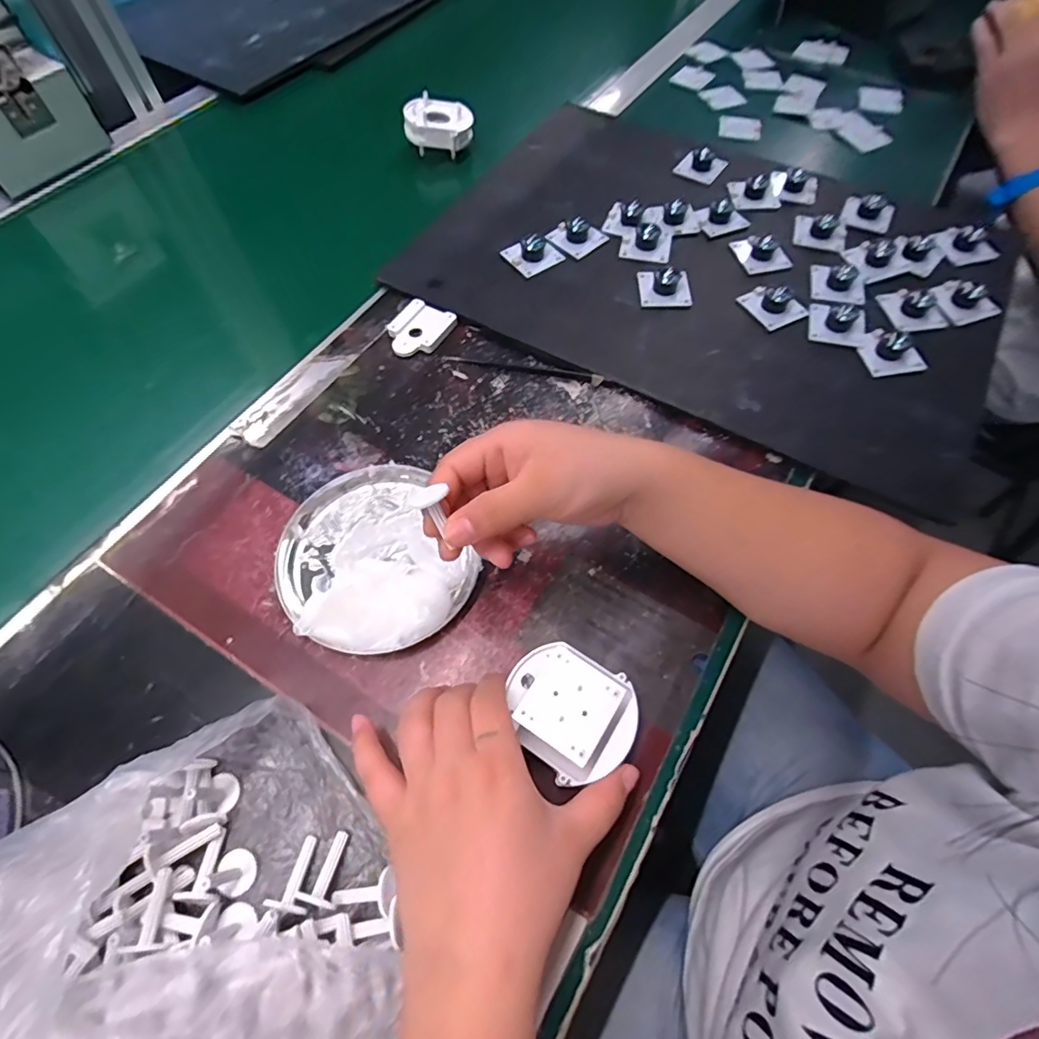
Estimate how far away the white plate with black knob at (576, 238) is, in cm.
49.0
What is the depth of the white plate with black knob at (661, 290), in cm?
45.5
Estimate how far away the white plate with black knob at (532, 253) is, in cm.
47.6
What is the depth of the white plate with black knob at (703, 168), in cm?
54.7
